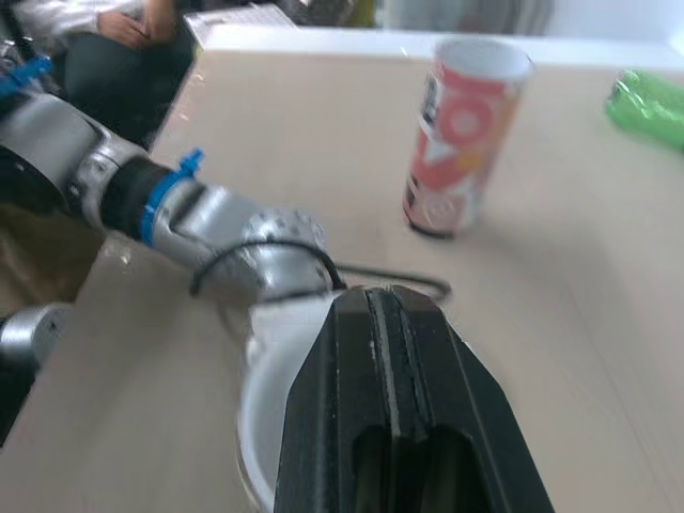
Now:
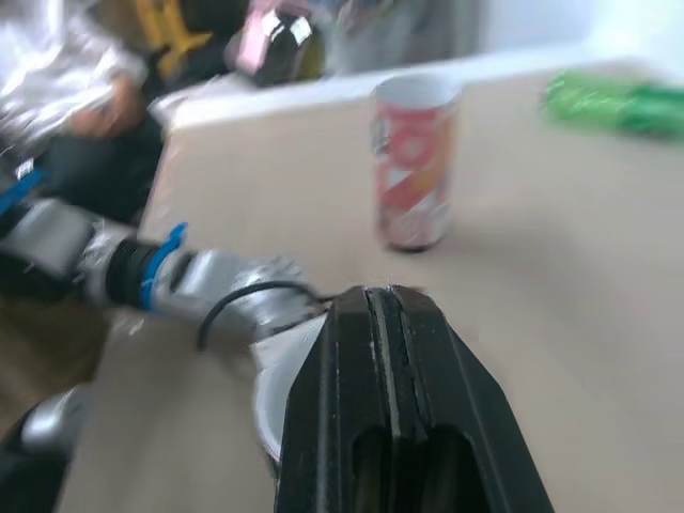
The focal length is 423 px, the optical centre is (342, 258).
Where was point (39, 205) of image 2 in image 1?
[42, 99]
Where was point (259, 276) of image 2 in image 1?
[271, 228]
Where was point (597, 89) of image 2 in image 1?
[671, 99]
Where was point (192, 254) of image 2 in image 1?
[202, 189]
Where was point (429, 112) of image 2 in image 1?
[493, 84]
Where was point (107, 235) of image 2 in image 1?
[111, 150]
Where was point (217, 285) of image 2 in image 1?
[224, 229]
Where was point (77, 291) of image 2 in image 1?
[69, 204]
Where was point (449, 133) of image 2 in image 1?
[512, 113]
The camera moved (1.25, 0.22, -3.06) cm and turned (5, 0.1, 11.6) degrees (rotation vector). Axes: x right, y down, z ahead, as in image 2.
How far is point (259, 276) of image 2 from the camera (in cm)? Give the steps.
In image 1: (271, 228)
Lens distortion: small
Without the rotation = (271, 228) rotated by (-5, -0.1, -11.6) degrees = (269, 280)
Disparity in x = 269 - 259 = 10 px
Pixels from centre = 269 - 342 = -73 px
Depth = (focal length × move right - pixels from centre × move ahead) / disparity = (423 × 1.25 - (-73) × (-3.06)) / 10 = (528.75 - 223.38) / 10 = 305.37 / 10 = 30.5 cm
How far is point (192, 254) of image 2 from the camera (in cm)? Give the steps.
In image 1: (202, 189)
Lens distortion: small
Without the rotation = (202, 189) rotated by (-5, -0.1, -11.6) degrees = (195, 255)
Disparity in x = 195 - 192 = 3 px, too small to triangulate
Depth by eye ≈ 32.0 cm
